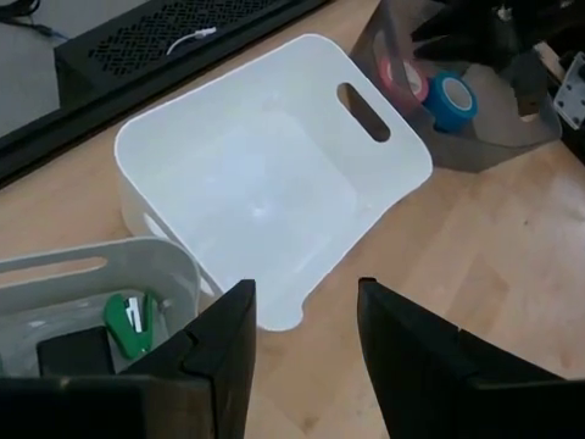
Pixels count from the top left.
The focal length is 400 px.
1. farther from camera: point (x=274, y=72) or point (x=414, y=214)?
point (x=414, y=214)
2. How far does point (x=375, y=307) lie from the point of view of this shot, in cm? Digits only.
9.1
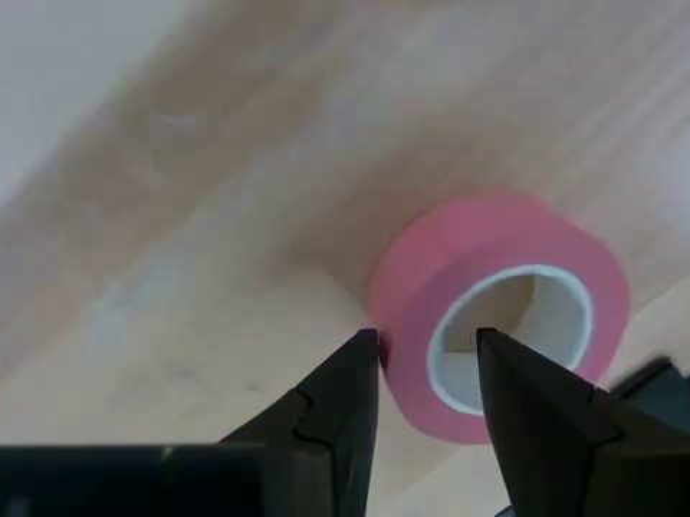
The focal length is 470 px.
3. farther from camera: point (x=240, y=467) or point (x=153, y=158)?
point (x=153, y=158)
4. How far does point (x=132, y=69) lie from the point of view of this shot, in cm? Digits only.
9.3
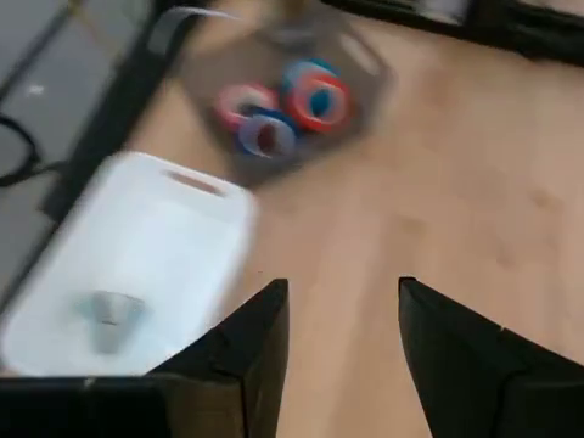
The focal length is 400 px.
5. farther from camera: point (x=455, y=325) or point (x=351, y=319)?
point (x=351, y=319)
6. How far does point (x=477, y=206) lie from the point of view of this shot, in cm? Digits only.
42.3
